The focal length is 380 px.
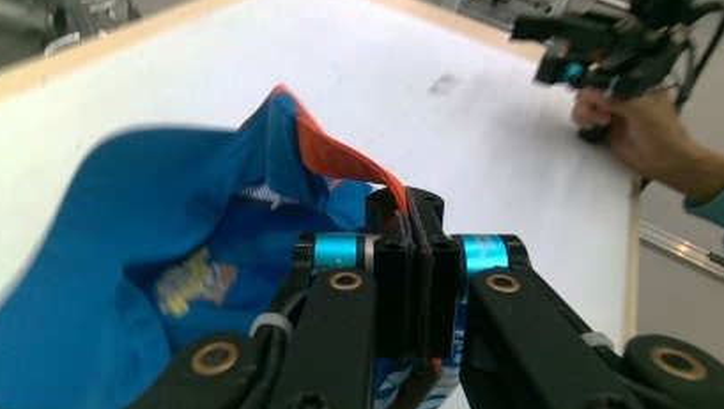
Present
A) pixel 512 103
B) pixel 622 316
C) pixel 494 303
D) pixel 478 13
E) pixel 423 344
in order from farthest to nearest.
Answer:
pixel 478 13, pixel 512 103, pixel 622 316, pixel 423 344, pixel 494 303

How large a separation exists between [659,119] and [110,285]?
0.445 metres

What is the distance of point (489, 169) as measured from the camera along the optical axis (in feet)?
1.166

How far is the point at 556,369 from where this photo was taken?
2.04 inches

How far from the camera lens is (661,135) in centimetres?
34.3

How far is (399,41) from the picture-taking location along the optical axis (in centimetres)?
50.0

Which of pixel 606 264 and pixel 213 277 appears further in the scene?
pixel 606 264

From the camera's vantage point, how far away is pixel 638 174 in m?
0.381

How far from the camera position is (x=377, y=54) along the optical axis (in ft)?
1.549

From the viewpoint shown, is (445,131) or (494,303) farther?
(445,131)

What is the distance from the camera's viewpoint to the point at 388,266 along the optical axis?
0.083 m

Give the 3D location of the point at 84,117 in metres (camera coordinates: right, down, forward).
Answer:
(-0.236, -0.074, 0.321)

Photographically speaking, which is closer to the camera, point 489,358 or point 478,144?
point 489,358

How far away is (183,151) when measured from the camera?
24.3 centimetres

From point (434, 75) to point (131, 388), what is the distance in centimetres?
41.4

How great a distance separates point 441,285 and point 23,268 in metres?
0.262

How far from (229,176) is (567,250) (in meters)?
0.259

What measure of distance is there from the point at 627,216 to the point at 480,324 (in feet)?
1.141

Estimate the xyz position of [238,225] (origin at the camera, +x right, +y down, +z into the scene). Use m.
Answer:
(-0.079, 0.014, 0.245)

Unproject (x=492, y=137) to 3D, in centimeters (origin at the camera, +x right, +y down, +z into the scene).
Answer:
(13.3, -6.9, 38.9)

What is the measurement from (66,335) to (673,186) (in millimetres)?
492

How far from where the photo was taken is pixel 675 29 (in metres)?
0.300

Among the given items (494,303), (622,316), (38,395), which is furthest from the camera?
(622,316)
